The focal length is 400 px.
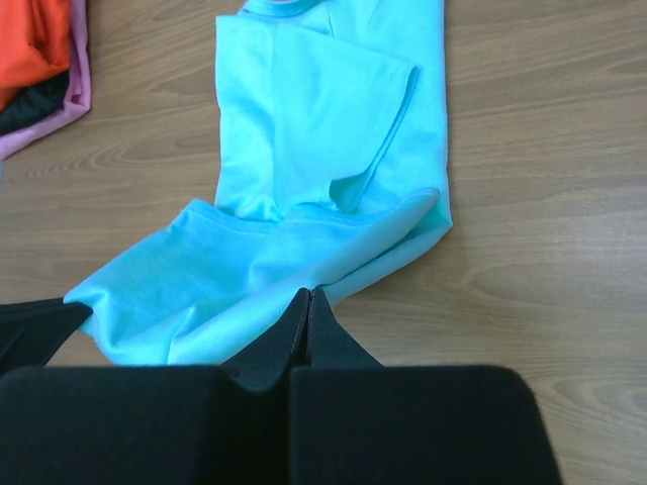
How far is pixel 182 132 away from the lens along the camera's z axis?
44.5 centimetres

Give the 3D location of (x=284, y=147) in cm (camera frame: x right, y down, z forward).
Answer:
(-3.7, -8.7, 35.5)

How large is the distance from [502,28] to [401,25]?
0.078 m

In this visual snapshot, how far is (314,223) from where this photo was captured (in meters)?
0.303

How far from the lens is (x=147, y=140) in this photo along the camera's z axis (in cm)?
47.4

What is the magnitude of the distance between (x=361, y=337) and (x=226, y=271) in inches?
4.75

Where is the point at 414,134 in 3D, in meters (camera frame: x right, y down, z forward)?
(0.069, -0.085, 0.308)

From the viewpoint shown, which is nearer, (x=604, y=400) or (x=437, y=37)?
(x=604, y=400)

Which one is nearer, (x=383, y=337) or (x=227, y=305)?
(x=227, y=305)

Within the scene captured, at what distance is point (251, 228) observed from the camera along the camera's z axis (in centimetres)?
34.5

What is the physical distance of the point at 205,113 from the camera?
1.412 ft

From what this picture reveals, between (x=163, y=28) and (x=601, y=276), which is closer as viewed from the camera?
(x=601, y=276)

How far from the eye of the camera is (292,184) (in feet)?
1.115

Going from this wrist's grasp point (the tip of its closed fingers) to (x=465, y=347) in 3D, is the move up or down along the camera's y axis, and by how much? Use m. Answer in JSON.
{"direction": "down", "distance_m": 0.055}

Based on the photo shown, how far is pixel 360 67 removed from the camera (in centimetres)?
33.0

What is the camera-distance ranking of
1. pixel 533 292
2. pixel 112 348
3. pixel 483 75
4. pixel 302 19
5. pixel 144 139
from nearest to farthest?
pixel 112 348 < pixel 533 292 < pixel 483 75 < pixel 302 19 < pixel 144 139

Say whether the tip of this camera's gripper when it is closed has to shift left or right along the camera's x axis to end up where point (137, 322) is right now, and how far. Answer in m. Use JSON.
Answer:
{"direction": "left", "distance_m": 0.112}

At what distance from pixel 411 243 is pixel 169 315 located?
17.0 centimetres

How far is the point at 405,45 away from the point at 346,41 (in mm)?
53

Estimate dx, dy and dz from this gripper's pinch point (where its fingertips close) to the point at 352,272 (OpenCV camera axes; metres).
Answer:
(0.021, -0.003, 0.084)

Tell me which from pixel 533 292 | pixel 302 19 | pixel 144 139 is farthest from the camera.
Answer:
pixel 144 139

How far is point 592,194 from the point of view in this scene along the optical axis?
0.257 meters

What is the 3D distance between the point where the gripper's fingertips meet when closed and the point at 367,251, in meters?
0.097

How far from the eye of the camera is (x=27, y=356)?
249mm

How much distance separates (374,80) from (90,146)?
1.353 feet

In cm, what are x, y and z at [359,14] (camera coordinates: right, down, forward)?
(2.8, -19.8, 33.8)

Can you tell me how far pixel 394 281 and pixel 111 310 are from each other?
0.659ft
